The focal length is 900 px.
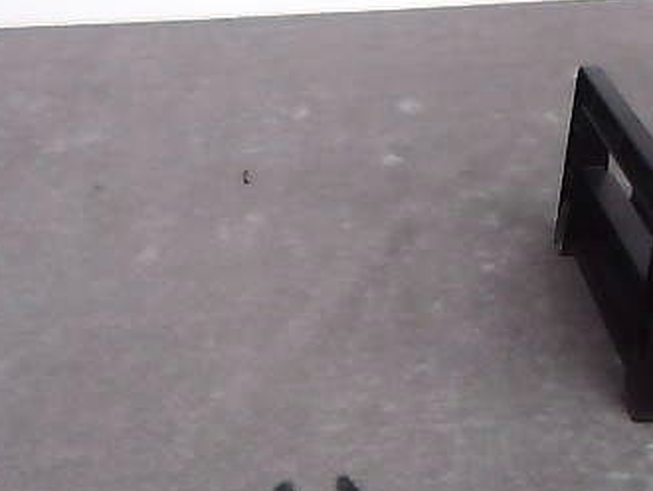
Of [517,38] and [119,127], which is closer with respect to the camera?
[119,127]

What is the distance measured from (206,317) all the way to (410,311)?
0.08 metres

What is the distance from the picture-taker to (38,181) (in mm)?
471

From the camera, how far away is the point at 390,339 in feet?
1.12

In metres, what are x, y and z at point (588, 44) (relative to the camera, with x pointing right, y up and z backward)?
(0.176, 0.134, -0.615)

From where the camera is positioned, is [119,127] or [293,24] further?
[293,24]

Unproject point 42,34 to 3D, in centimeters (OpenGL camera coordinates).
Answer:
(-21.4, 15.9, -68.8)

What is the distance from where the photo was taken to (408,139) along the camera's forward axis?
0.50 metres

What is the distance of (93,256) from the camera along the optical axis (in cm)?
40.2

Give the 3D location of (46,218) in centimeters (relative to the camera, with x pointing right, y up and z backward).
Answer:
(-13.5, 1.3, -43.4)

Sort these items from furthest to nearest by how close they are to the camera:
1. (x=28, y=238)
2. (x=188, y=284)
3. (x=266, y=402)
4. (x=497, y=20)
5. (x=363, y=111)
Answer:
(x=497, y=20) → (x=363, y=111) → (x=28, y=238) → (x=188, y=284) → (x=266, y=402)

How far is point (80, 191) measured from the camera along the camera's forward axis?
0.46 meters

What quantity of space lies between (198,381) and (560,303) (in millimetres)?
146

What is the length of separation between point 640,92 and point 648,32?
11.1 cm

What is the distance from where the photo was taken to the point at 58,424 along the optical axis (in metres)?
0.30

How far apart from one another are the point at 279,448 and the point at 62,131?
0.30 metres

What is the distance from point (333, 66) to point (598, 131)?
28.3cm

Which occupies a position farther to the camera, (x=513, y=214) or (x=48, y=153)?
(x=48, y=153)

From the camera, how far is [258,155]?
1.600 ft

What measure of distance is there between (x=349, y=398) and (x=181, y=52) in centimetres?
39.6

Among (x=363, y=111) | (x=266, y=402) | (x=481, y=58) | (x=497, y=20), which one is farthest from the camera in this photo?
(x=497, y=20)

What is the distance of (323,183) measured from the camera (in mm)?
456

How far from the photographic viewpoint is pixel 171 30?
2.243 feet
